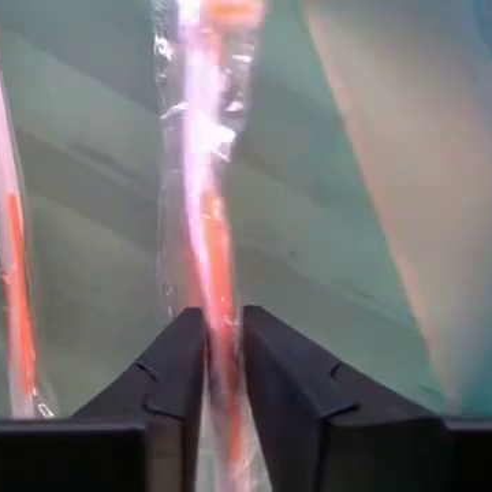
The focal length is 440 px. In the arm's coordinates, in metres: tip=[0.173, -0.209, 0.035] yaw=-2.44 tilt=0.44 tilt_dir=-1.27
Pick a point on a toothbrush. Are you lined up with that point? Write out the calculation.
Toothbrush: pixel (3, 161)
Going straight down, the gripper lands at: (229, 320)
Offset right in the picture ~ -0.063 m
Offset up in the picture ~ 0.047 m
Picture right, in the arm's axes = (cos(yaw), sin(yaw)) = (cos(-2.44), sin(-2.44)) = (-0.764, -0.645)
Picture up, in the arm's axes = (-sin(yaw), cos(yaw)) = (0.645, -0.764)
Move = offset right * picture right + offset up * picture up = -0.063 * (-0.764, -0.645) + 0.047 * (0.645, -0.764) = (0.078, 0.005) m
Goal = tip + move = (0.173, -0.209) + (0.078, 0.005) = (0.251, -0.204) m
Length of the move = sqrt(0.078**2 + 0.005**2) = 0.078 m
Lined up (within 0.02 m)? 0.078 >= 0.02, so no
